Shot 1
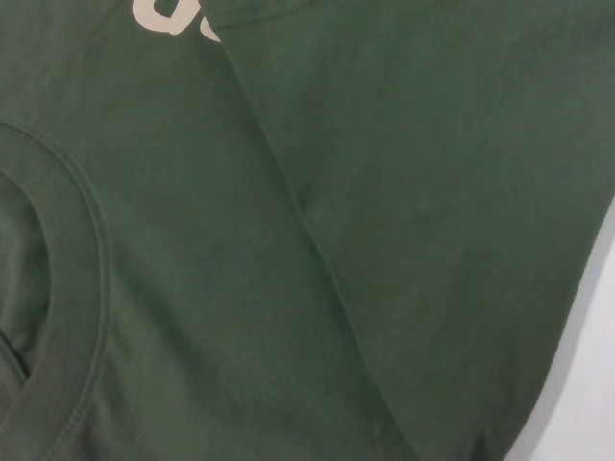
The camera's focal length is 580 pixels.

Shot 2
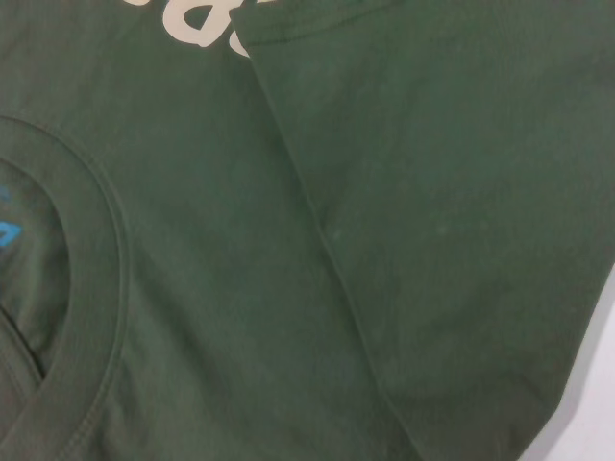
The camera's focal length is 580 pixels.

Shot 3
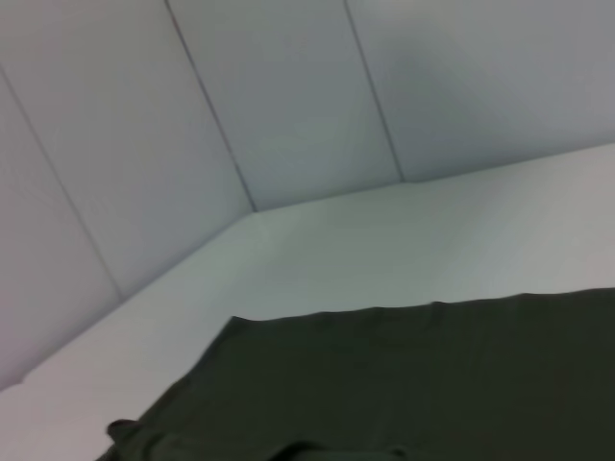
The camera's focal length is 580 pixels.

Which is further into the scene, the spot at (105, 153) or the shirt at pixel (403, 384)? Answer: the spot at (105, 153)
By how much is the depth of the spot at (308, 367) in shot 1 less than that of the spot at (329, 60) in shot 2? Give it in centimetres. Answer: 4.1 centimeters
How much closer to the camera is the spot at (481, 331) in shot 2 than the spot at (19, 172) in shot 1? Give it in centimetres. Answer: 3.7 centimeters
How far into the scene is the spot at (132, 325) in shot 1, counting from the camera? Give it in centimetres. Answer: 22.8 centimeters
